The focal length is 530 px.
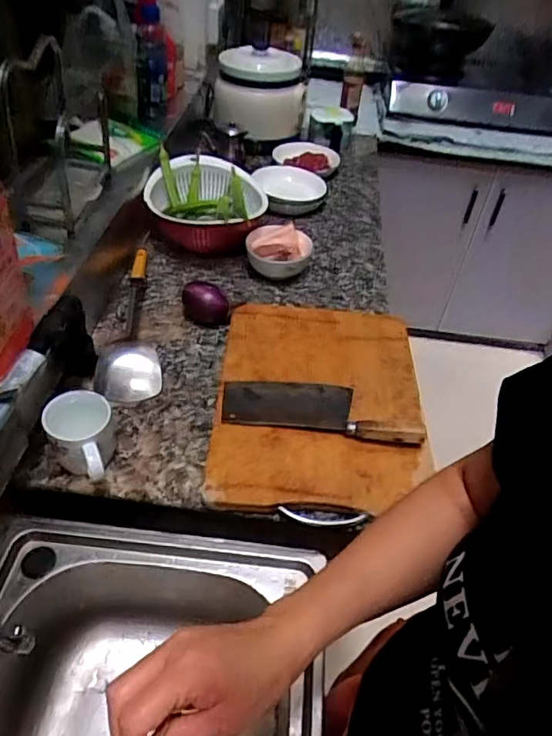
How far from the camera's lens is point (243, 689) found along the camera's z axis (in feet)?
1.000

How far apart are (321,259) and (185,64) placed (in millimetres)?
683

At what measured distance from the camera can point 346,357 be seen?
823 millimetres

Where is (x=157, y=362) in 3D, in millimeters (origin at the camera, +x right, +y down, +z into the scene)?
(-181, -8, 813)

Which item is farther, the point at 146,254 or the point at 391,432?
the point at 146,254

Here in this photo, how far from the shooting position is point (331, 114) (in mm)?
1441

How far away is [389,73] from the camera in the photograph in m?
1.751

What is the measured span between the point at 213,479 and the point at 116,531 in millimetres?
126

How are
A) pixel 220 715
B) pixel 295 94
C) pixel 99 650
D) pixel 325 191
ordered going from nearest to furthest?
1. pixel 220 715
2. pixel 99 650
3. pixel 325 191
4. pixel 295 94

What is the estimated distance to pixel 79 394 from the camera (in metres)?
0.654

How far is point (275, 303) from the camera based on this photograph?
0.925 m

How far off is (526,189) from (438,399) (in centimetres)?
78.5

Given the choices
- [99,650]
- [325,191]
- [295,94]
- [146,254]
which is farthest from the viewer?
[295,94]

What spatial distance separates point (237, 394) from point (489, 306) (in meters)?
1.405

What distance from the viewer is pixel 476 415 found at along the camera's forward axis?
199.0 cm

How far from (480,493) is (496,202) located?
4.738ft

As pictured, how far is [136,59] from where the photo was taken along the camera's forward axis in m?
1.078

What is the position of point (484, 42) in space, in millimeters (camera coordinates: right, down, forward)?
(621, -967, 1582)

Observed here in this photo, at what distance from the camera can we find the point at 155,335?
864 mm

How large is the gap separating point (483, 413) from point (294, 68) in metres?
1.352

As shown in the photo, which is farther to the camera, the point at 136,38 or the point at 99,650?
the point at 136,38

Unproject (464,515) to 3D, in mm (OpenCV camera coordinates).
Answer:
(140, 110, 395)
